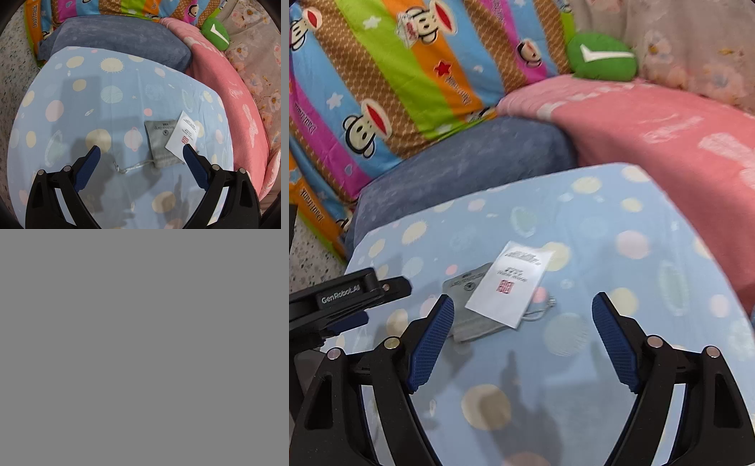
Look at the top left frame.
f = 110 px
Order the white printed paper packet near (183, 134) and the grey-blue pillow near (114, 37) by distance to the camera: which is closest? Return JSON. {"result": "white printed paper packet"}
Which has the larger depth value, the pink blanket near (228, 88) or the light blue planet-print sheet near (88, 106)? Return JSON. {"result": "pink blanket"}
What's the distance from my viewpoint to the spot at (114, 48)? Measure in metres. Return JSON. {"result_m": 0.336}
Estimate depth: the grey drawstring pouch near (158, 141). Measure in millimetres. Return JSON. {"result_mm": 201}
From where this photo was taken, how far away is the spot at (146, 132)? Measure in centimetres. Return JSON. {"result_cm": 21.0}
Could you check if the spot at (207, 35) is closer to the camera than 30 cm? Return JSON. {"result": false}
